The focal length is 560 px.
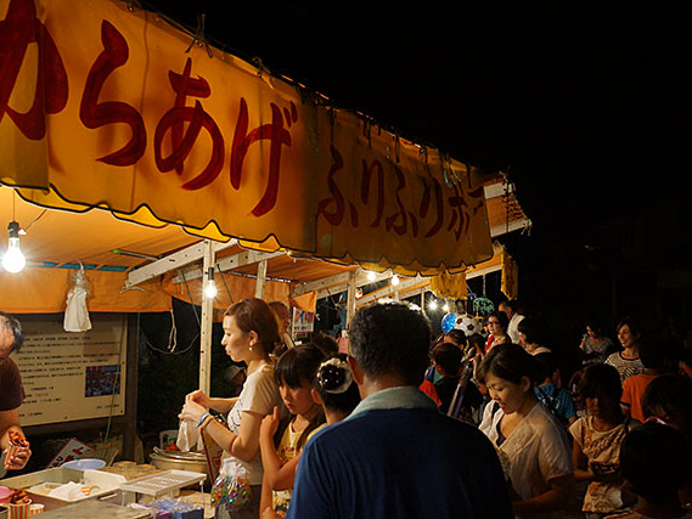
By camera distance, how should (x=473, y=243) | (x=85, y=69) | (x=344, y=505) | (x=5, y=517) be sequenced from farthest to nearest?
(x=473, y=243)
(x=5, y=517)
(x=85, y=69)
(x=344, y=505)

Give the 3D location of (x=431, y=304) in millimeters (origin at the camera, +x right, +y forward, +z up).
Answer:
(2956, 19569, -1561)

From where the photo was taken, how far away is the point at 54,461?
22.5 ft

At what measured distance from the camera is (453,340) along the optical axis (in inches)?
344

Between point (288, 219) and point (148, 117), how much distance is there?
936mm

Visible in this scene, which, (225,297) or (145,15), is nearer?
(145,15)

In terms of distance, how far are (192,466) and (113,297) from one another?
2.36 metres

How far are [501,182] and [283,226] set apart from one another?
4.69 meters

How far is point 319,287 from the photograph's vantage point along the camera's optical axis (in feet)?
36.8

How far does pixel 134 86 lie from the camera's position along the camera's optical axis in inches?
90.5

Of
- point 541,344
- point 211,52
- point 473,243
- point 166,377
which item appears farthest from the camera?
point 166,377

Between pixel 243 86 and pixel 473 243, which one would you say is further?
pixel 473 243

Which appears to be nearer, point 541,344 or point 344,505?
point 344,505

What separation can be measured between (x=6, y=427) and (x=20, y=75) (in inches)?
141

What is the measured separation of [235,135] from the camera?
2.75 m

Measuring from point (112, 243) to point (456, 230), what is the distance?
11.7 ft

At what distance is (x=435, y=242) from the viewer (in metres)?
4.35

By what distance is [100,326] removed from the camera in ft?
24.6

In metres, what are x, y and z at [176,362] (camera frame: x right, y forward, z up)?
(-3.11, 10.40, -1.90)

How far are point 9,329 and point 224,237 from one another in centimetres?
210

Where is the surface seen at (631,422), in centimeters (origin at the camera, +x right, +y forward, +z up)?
(190, 374, -108)

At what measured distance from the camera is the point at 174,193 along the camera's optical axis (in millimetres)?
2432

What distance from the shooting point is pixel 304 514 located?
5.69 feet
